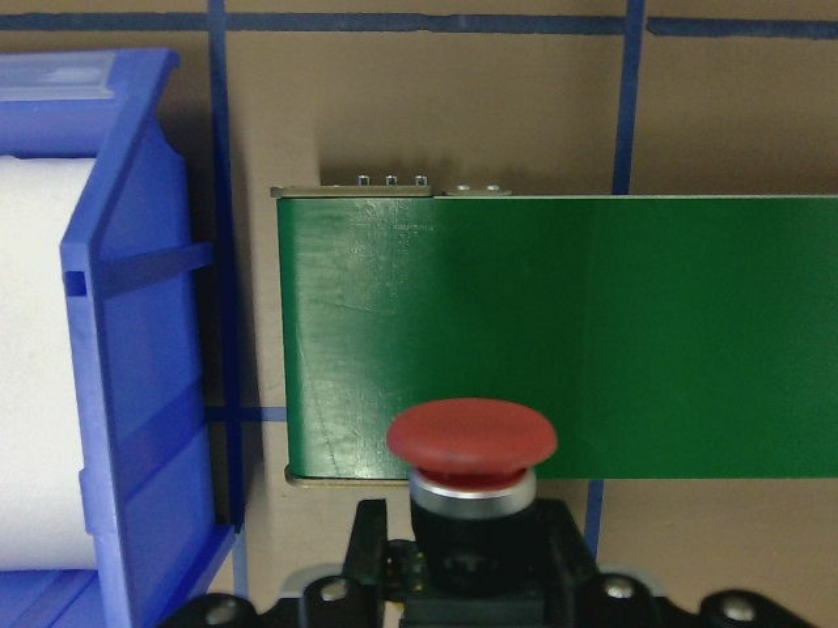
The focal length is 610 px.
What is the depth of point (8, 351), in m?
0.36
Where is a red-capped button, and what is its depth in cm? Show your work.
Location: (469, 438)
Edge pixels: (388, 440), (557, 440)
Apparent size = 557 - 388 = 169 px
Actual size ≈ 4.0 cm
Depth = focal length × actual size / apparent size = 610 × 4.0 / 169 = 14.4 cm
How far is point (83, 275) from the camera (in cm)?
23.9
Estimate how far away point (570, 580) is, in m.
0.12
